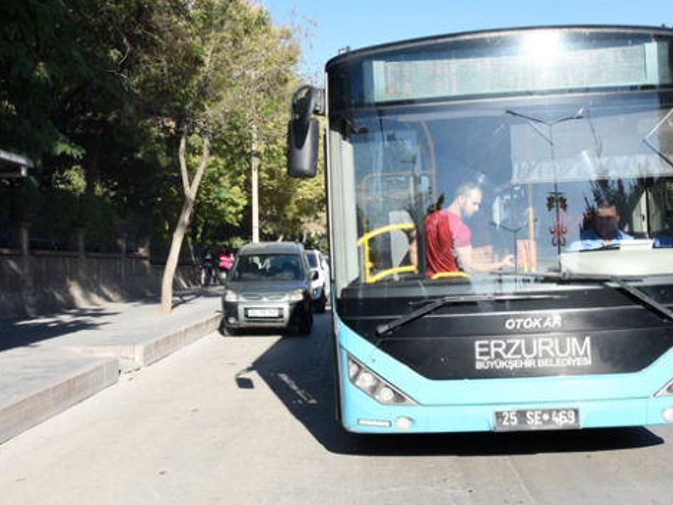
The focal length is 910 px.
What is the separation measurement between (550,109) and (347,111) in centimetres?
141

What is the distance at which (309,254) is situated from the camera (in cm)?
2554

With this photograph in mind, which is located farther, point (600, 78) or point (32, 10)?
point (32, 10)

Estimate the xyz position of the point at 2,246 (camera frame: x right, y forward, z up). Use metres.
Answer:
(-7.94, 21.29, 0.15)

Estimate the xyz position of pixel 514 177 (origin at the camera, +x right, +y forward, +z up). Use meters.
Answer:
(1.24, 6.46, 0.53)

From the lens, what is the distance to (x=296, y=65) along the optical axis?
2585cm

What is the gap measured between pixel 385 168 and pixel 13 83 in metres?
10.7

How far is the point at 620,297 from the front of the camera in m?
6.16

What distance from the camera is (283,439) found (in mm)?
7831

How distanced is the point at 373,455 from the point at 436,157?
239 centimetres

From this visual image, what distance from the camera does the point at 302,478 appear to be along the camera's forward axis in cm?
642

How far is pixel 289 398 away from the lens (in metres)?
10.2

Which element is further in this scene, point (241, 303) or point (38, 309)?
point (38, 309)

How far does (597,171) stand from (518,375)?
157 centimetres

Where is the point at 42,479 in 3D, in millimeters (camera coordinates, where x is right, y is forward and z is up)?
(-2164, 6611, -1674)

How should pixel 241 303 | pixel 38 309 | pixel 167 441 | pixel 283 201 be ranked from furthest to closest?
1. pixel 283 201
2. pixel 38 309
3. pixel 241 303
4. pixel 167 441

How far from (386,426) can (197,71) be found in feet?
56.6

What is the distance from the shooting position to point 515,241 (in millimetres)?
6370

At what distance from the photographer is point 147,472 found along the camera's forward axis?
6740mm

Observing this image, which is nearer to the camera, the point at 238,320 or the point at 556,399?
the point at 556,399

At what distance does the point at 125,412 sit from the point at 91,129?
857 inches

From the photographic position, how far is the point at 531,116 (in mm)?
6458

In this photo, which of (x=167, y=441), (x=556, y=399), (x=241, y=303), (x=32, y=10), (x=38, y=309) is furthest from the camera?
(x=38, y=309)
